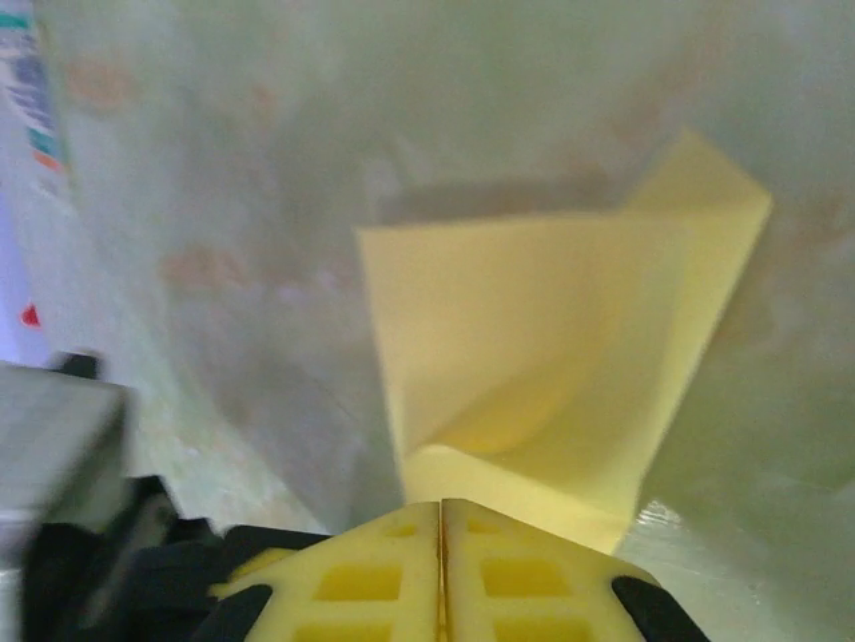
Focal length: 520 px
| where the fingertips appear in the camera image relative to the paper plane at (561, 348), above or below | below |
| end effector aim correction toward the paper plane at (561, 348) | right by 23mm, then up by 26mm |
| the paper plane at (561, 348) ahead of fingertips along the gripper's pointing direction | 19mm |
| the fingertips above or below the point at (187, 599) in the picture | above |
